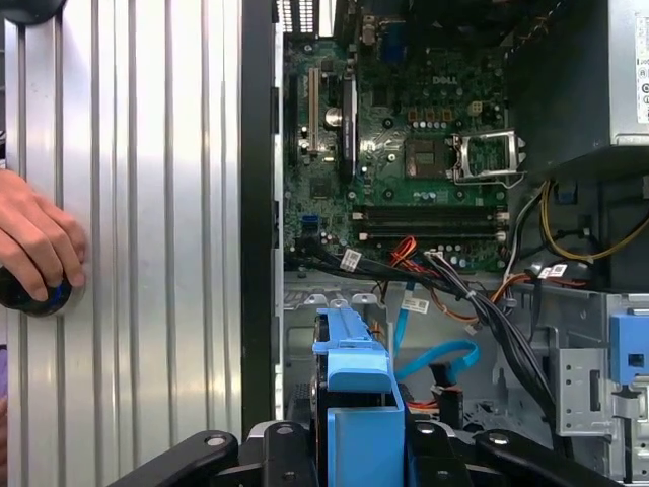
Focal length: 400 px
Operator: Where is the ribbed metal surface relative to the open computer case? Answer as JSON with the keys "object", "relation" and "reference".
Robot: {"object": "ribbed metal surface", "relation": "to the left of", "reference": "open computer case"}
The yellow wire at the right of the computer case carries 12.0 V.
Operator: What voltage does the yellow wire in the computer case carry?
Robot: The yellow wire carries 12.0 V.
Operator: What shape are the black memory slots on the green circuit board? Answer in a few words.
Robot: Long, thin, straight bars
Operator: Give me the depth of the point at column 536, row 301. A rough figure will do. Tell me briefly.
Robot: Approximately 35 cm.
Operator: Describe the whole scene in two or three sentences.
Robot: An open desktop computer is seen from above, with its green circuit board and bundles of cables exposed. A bright blue part is at the bottom centre, between the black arms of a gripper. At the left edge, a person's hand rests on a dark rounded object.
